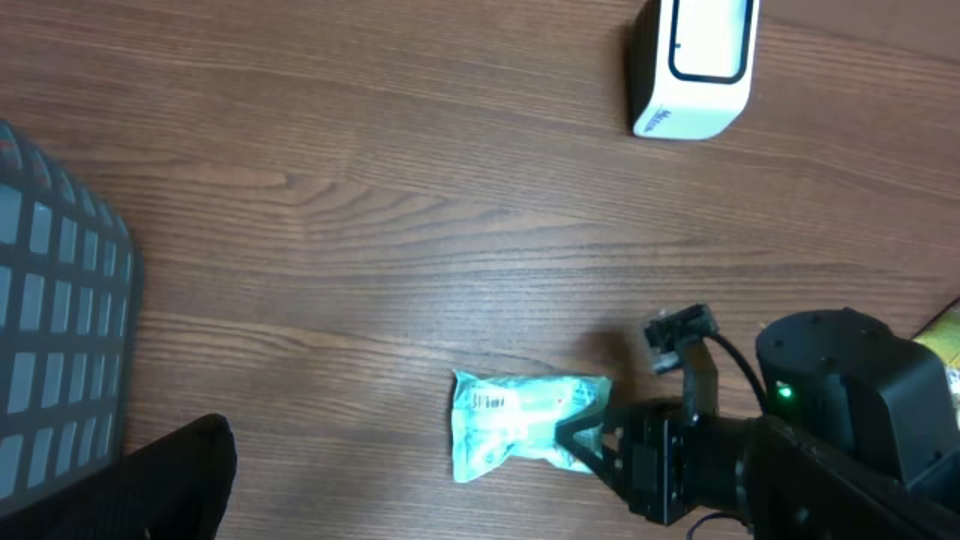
distance, fingertips to the teal packet located at <507, 411> ... 30.5cm
